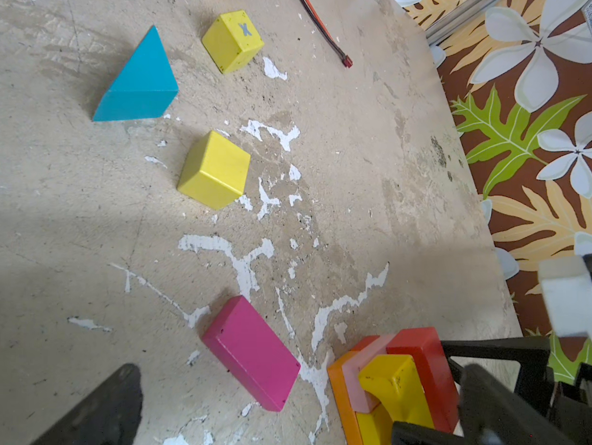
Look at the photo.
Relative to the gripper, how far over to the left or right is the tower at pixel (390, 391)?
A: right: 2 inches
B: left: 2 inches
A
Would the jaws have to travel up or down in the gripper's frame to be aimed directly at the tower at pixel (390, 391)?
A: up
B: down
B
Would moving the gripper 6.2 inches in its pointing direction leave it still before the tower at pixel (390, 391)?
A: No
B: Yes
A
